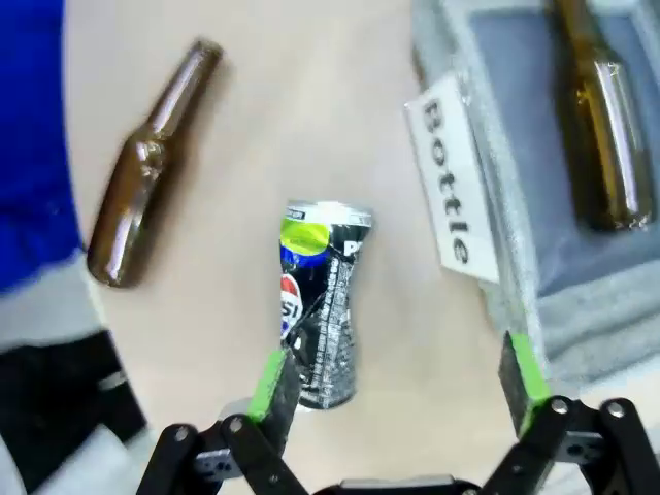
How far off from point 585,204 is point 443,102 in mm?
129

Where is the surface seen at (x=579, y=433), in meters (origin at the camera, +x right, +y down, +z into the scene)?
(0.069, 0.050, 0.079)

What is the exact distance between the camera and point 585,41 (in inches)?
6.72

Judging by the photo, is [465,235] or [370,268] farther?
[370,268]

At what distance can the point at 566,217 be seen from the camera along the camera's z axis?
22.2 centimetres

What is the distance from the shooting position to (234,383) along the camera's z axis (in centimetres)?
29.0

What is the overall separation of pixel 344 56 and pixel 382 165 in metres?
0.08

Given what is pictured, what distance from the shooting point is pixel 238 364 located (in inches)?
11.26

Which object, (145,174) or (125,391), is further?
(125,391)

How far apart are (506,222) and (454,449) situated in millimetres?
206

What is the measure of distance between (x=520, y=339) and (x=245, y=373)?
224 millimetres

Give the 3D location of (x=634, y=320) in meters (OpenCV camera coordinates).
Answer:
(0.211, 0.046, 0.194)

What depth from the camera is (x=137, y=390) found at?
1.026 ft

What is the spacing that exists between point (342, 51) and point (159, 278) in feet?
0.75

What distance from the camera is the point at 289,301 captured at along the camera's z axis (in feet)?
0.72

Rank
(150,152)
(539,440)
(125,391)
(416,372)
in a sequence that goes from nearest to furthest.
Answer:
(539,440) → (150,152) → (416,372) → (125,391)

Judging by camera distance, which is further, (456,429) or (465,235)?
(456,429)

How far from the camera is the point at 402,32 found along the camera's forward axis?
230mm

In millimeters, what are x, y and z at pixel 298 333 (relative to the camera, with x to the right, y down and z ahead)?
(-19, 47, 216)

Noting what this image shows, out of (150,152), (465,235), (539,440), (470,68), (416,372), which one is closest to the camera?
(539,440)

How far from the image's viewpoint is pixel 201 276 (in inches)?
11.02

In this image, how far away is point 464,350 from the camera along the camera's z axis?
25.3 centimetres

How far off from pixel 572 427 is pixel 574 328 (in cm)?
16.9
